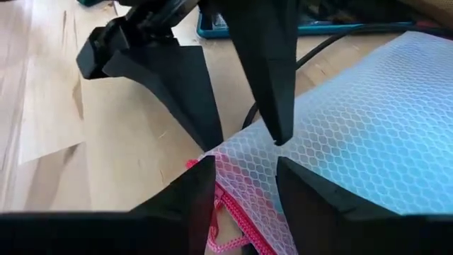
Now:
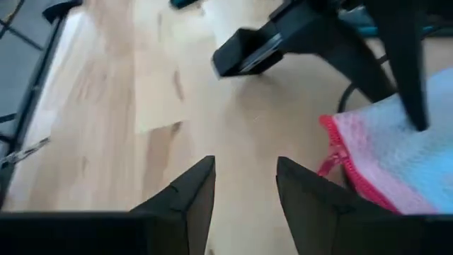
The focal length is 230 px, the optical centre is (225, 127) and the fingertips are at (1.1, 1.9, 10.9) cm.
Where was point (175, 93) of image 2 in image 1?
[75, 113]
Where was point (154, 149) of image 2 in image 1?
[41, 180]
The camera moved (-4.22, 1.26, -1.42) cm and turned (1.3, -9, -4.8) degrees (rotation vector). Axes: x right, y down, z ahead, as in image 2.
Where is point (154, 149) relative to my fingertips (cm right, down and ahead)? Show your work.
In image 1: (41, 180)
Lens distortion: small
Corrected for the turn = (41, 180) rotated by (-1.3, 9, 4.8) degrees = (90, 167)
Shift in x = 90 - 154 = -64 px
Pixels from centre = 90 - 225 = -135 px
Depth = (focal length * move right - pixels from centre * move ahead) / shift = (230 * (-4.22) - (-135) * (-1.42)) / (-64) = (-970.6 - 191.7) / (-64) = -1162.3 / (-64) = 18.2 cm
Right of the camera = (x - centre x) * depth / focal length = (154 - 225) * 18.2 / 230 = -5.6 cm
Down from the camera = (y - centre y) * depth / focal length = (149 - 127) * 18.2 / 230 = 1.7 cm
Offset = (right, down, depth) - fingertips = (-5.6, 1.7, 18.2) - (1.1, 1.9, 10.9) = (-6.7, -0.2, 7.3) cm
Between the fingers? no
